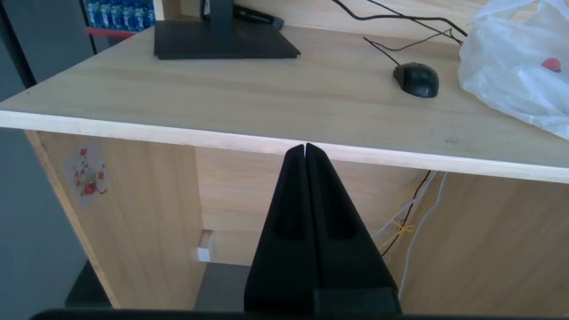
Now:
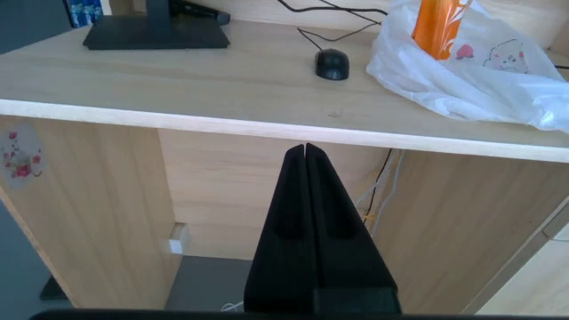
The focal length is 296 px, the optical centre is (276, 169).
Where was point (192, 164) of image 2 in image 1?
[227, 171]
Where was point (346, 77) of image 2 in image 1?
[435, 94]
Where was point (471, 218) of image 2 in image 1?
[545, 244]
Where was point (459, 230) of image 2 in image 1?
[527, 255]
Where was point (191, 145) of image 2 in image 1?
[228, 152]
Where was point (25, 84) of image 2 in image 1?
[110, 101]
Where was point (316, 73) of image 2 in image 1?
[403, 89]
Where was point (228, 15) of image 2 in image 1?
[281, 21]
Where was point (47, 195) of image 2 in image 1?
[108, 213]
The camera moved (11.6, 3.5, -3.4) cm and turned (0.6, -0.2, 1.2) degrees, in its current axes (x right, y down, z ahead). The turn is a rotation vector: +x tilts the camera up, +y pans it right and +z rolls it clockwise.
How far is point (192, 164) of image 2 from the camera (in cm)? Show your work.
Match in image 1: (227, 171)
Lens distortion: small
With the camera's turn undone = (227, 171) rotated by (-0.6, 0.2, -1.2) degrees = (228, 175)
Parallax in x = 228 − 192 = 36 px
Pixels from centre = 228 − 276 = -48 px
Depth = (focal length × move right − pixels from centre × move ahead) / parallax = (296 × 11.6 − (-48) × (-3.4)) / 36 = (3433.6 − 163.2) / 36 = 3270.4 / 36 = 90.8 cm
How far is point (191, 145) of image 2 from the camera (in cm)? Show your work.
Match in image 1: (228, 152)
Lens distortion: small
With the camera's turn undone = (228, 152) rotated by (-0.6, 0.2, -1.2) degrees = (229, 156)
Parallax in x = 229 − 191 = 38 px
Pixels from centre = 229 − 276 = -47 px
Depth = (focal length × move right − pixels from centre × move ahead) / parallax = (296 × 11.6 − (-47) × (-3.4)) / 38 = (3433.6 − 159.8) / 38 = 3273.8 / 38 = 86.2 cm
